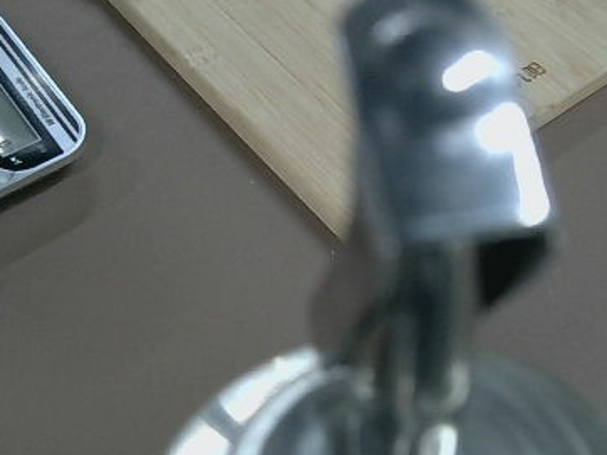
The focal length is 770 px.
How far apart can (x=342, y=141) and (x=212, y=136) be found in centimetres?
7.3

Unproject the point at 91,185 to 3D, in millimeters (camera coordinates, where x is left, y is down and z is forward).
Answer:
(110, -22, 403)

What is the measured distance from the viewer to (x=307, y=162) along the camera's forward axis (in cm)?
39.5

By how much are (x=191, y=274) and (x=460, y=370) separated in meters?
0.265

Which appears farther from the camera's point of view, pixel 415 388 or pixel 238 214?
pixel 238 214

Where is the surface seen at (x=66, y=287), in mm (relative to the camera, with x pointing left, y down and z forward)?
(113, 29, 366)

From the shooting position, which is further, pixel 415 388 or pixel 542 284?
pixel 542 284

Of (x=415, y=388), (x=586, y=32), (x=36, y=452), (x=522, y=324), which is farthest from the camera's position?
(x=586, y=32)

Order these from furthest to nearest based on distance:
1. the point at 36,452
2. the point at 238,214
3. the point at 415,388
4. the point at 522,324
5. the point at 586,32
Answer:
the point at 586,32 > the point at 238,214 > the point at 522,324 > the point at 36,452 > the point at 415,388

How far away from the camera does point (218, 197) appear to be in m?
0.400

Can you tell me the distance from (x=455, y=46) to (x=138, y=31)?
280 mm

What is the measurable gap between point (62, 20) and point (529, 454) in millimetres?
419

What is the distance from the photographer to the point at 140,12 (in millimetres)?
460

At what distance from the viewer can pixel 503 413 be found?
0.148 meters

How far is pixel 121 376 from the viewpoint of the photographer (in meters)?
0.339

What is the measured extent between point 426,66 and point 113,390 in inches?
10.33

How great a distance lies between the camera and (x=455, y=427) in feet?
0.424

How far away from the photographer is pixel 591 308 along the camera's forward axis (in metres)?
0.365

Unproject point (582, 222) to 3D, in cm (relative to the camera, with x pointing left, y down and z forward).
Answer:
(-14.1, -0.2, 39.6)

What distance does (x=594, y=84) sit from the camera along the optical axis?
1.435 ft

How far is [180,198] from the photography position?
1.309 ft

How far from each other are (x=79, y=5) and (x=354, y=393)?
0.420 m

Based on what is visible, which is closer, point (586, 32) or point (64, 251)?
point (64, 251)
